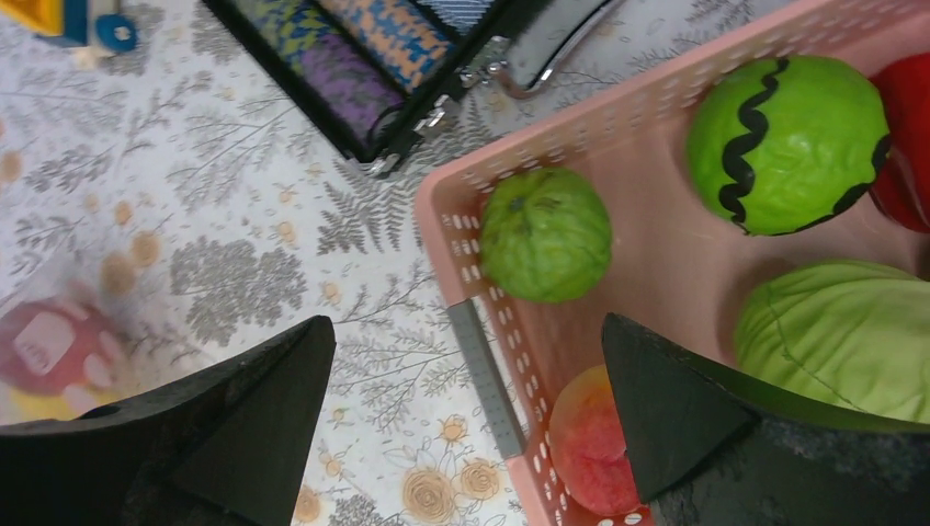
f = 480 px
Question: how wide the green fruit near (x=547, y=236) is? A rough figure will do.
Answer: Approximately 7 centimeters.

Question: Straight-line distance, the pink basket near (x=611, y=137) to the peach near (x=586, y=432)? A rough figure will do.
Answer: Somewhere around 16 centimeters.

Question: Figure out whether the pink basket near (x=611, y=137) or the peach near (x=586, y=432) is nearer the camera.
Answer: Closer: the peach

